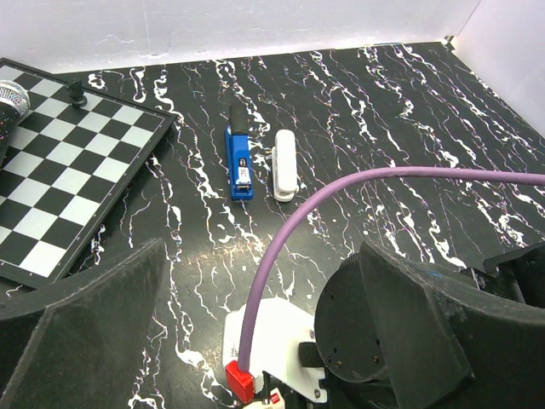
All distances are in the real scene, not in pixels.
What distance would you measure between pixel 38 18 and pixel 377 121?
60.4 centimetres

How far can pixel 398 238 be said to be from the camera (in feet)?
1.62

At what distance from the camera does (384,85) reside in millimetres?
709

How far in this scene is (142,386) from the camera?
343mm

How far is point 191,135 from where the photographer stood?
0.55 metres

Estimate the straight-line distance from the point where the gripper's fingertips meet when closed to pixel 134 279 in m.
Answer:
0.06

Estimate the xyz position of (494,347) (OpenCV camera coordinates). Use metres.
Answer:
(0.043, 0.026, 0.062)

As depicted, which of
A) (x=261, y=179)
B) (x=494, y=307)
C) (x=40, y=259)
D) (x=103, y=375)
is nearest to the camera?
(x=494, y=307)

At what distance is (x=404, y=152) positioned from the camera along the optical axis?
60.1 centimetres

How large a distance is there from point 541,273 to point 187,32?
0.66 metres

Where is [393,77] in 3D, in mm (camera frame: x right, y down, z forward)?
(282, -287, 732)

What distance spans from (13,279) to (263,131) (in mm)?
406

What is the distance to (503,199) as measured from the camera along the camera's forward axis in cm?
57.2

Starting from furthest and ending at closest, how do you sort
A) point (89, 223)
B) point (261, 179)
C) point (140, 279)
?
point (261, 179) > point (89, 223) > point (140, 279)

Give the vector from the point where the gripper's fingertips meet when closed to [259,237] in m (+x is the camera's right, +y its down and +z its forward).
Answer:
(-0.008, 0.023, 0.312)

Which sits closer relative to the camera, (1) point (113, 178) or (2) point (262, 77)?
(1) point (113, 178)

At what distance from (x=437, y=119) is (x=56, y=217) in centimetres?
68.7

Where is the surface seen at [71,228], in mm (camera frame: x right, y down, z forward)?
(-238, 26, 405)

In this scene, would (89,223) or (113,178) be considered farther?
(113,178)

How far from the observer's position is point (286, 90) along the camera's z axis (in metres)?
0.65

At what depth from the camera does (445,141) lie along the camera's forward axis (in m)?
0.64

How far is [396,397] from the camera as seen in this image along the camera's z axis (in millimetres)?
109

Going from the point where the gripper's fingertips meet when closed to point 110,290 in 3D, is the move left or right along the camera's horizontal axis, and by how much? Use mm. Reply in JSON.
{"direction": "left", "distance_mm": 45}

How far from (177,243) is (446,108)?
2.016 ft

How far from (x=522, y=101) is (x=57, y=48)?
951 millimetres

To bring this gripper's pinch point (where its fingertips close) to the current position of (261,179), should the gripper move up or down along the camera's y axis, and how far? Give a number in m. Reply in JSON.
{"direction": "up", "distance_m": 0.061}

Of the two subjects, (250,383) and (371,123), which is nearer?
(250,383)
